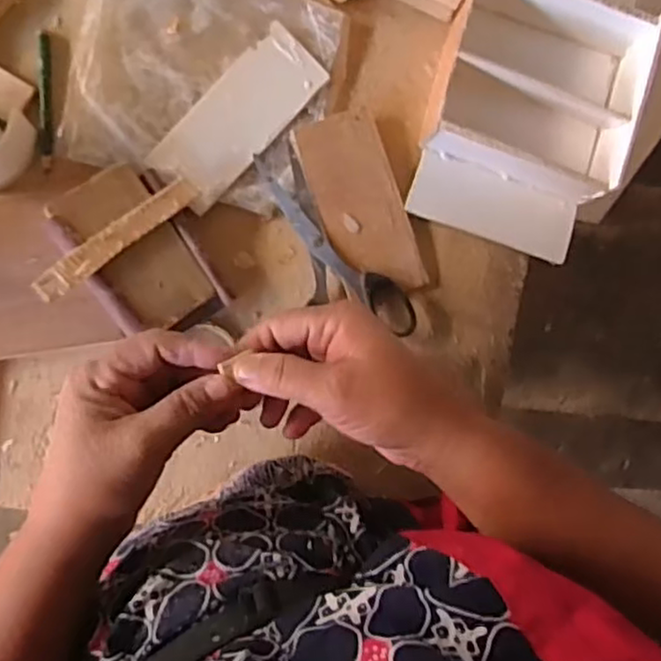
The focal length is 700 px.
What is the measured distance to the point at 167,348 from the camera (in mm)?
363

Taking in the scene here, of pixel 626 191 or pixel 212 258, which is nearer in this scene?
pixel 212 258

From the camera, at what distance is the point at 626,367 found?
1.435 meters

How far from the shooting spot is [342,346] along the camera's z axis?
1.192 ft

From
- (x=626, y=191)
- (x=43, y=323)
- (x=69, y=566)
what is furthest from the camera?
(x=626, y=191)

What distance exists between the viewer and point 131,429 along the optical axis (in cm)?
34.5

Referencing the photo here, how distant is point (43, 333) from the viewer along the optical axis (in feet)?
1.520

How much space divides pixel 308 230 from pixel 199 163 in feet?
0.273

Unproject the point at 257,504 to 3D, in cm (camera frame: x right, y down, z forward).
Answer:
(-4.2, 10.2, 40.4)

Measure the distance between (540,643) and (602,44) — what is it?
405mm

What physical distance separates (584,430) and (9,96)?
3.960ft

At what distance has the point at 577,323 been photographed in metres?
1.415

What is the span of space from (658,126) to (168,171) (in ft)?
3.288

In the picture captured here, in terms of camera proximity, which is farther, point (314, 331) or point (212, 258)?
point (212, 258)

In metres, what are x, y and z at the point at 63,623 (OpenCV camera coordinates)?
(-0.136, 0.150, 0.349)

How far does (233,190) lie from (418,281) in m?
0.141

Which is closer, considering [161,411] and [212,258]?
[161,411]

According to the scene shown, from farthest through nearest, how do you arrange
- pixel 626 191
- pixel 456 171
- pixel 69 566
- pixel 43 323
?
pixel 626 191 > pixel 456 171 > pixel 43 323 > pixel 69 566

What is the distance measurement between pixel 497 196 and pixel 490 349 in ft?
0.371

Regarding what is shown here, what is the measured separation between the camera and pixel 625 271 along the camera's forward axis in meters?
1.425

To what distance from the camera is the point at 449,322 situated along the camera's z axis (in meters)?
0.500

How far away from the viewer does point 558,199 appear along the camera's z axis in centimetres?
50.1

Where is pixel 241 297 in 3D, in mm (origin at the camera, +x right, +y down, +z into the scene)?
(-60, -22, 480)
